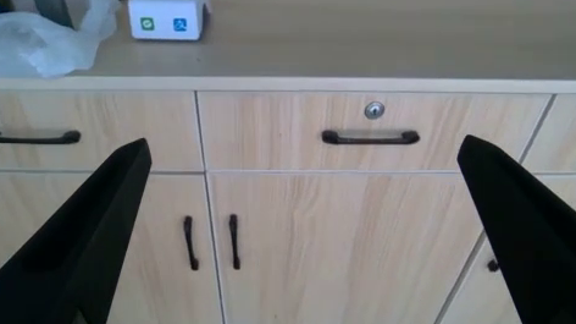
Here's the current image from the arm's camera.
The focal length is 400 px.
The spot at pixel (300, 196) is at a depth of 56.7 centimetres.
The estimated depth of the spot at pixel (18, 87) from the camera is 44.0 centimetres.
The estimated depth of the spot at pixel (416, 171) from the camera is 54.6 centimetres.
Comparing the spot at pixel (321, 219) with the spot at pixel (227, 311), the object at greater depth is the spot at pixel (227, 311).
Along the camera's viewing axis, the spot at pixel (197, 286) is 71.2 centimetres out.
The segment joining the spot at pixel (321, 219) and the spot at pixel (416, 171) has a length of 15.4 centimetres.
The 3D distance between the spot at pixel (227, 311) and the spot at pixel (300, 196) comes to 34.3 centimetres.
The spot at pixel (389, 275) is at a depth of 70.1 centimetres.
